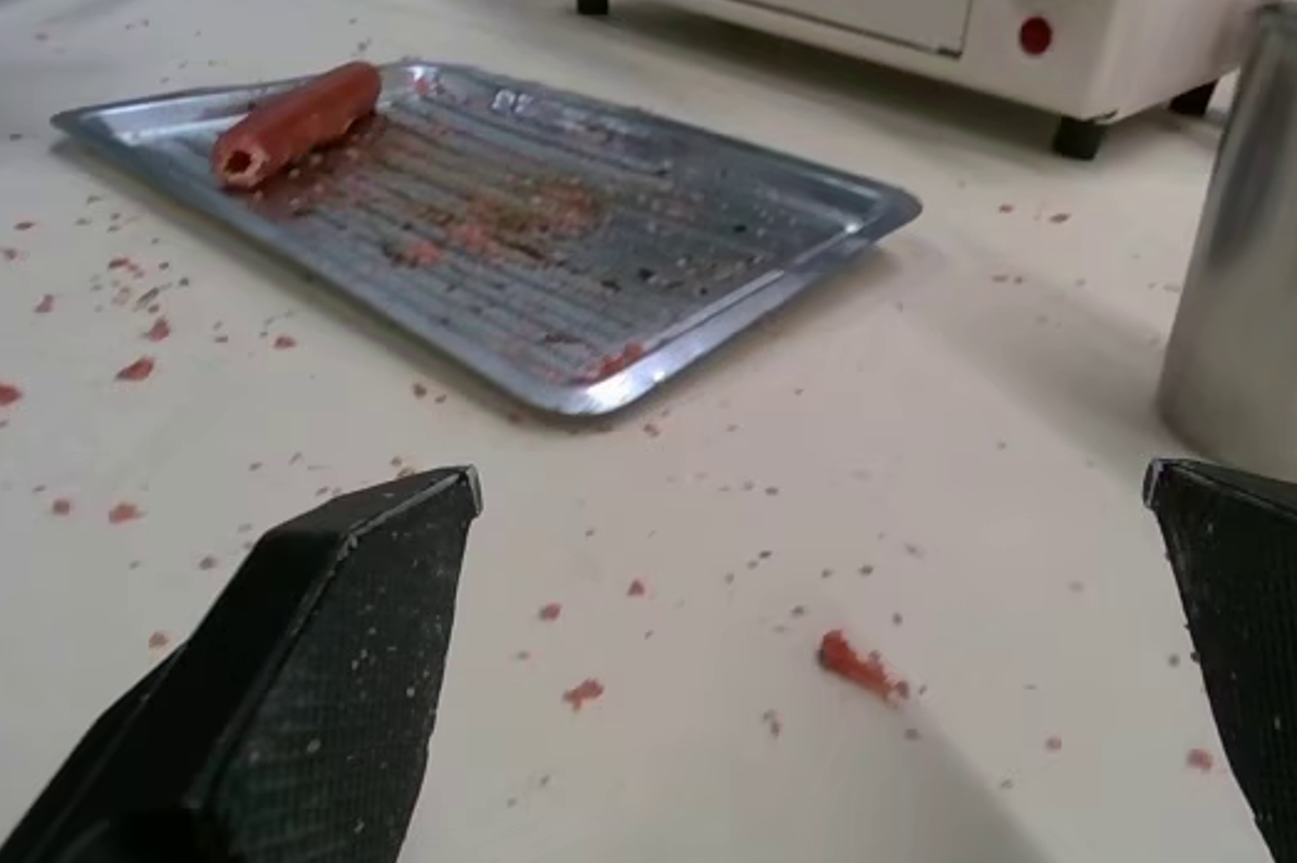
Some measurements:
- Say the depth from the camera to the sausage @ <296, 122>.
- 306 mm
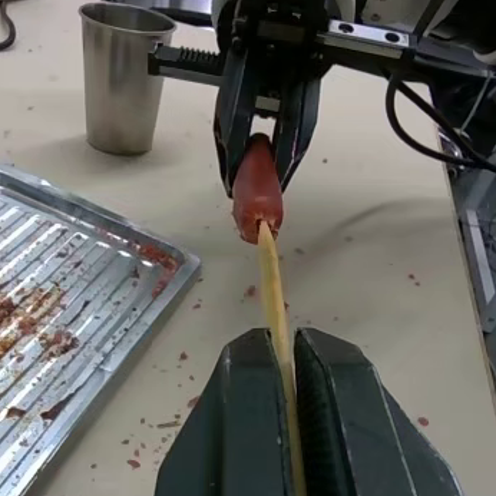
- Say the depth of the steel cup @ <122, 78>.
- 358 mm
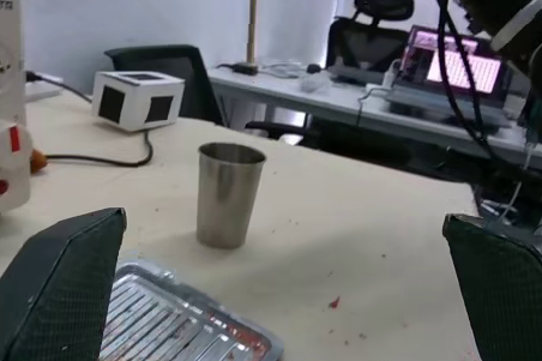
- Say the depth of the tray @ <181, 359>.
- 288 mm
